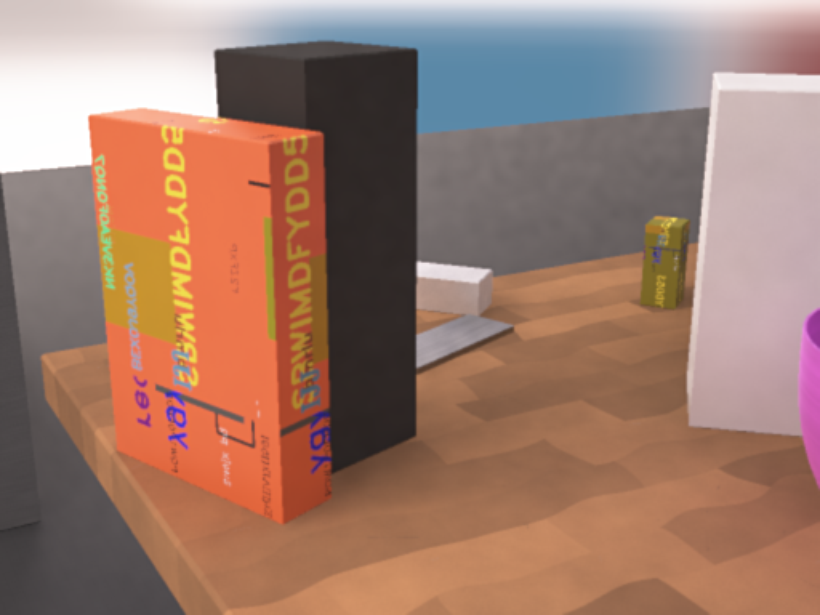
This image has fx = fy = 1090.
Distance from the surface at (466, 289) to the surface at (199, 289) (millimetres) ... 273 millimetres
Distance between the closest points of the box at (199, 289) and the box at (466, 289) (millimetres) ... 217 millimetres
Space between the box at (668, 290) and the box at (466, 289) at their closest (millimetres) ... 96 millimetres
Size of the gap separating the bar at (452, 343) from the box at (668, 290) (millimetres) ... 101 millimetres
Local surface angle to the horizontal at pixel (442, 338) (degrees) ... 0°
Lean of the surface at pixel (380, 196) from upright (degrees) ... 0°
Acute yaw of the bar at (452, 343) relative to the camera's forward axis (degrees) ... 40°
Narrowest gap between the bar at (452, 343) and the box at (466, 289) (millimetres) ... 7 millimetres
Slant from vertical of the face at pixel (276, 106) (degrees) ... 0°
